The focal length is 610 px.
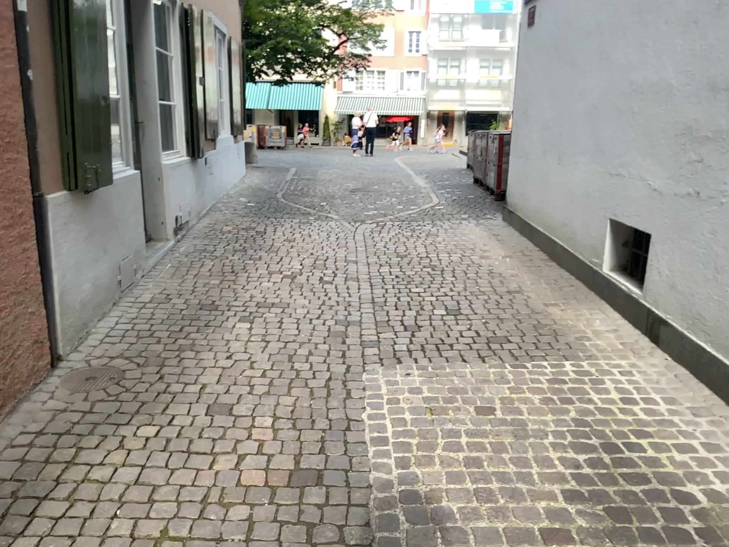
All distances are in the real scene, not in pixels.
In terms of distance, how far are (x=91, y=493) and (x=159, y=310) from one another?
191 centimetres

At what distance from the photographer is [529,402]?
288 centimetres

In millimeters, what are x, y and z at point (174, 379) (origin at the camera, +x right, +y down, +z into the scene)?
(-929, 528, 3043)

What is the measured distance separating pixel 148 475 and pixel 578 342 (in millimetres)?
2490

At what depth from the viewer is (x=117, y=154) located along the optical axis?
433 cm

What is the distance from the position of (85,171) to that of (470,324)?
2.46 meters

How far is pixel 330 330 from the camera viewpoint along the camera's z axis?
377cm

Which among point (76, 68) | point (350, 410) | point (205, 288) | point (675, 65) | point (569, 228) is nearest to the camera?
point (350, 410)

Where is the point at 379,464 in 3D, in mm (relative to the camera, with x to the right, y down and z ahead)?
(81, 757, 2404)

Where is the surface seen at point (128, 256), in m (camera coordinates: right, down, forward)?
(-1.63, -0.12, 4.28)

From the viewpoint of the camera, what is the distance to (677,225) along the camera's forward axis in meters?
3.33

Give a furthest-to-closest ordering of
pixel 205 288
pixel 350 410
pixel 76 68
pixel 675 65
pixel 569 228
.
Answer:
pixel 569 228, pixel 205 288, pixel 675 65, pixel 76 68, pixel 350 410

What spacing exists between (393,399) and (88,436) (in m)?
1.35

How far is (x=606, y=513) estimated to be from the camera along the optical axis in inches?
83.4

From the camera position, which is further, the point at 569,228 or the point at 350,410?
the point at 569,228

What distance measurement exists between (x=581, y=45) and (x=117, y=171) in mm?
3677

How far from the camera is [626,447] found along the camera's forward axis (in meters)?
2.51

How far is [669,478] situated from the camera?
2309mm

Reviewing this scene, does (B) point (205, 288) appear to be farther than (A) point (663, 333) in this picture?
Yes

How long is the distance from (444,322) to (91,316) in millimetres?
2181

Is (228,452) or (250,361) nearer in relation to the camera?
(228,452)

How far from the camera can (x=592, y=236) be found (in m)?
4.50

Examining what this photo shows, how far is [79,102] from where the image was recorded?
324 cm
